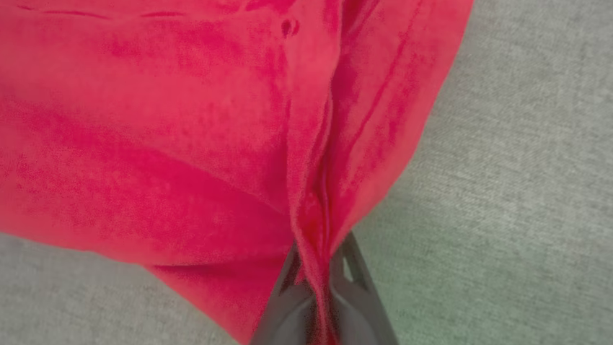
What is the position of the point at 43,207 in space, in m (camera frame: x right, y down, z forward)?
(-0.100, 0.013, 0.136)

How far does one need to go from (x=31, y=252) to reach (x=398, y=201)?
14.7 centimetres

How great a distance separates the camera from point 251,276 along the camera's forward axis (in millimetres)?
123

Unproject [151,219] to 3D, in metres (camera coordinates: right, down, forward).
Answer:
(-0.055, 0.017, 0.128)

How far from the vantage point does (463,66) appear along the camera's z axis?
0.13 meters

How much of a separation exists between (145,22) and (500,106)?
13.9cm

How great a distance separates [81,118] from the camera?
136 millimetres

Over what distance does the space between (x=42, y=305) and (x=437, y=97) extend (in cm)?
17.5

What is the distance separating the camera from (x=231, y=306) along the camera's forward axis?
12.2 cm

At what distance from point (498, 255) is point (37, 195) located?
6.77 inches

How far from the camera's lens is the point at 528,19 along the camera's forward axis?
0.443 ft

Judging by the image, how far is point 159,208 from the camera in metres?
0.13

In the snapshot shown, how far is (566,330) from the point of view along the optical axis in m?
0.12

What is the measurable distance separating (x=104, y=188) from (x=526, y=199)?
15.3 cm

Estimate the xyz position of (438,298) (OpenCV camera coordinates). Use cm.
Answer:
(4.6, 4.4, 12.3)

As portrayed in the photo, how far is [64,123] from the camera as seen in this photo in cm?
13.7

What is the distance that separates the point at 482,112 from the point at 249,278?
10.4 cm

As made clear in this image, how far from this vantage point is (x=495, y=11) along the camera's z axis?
13.6cm
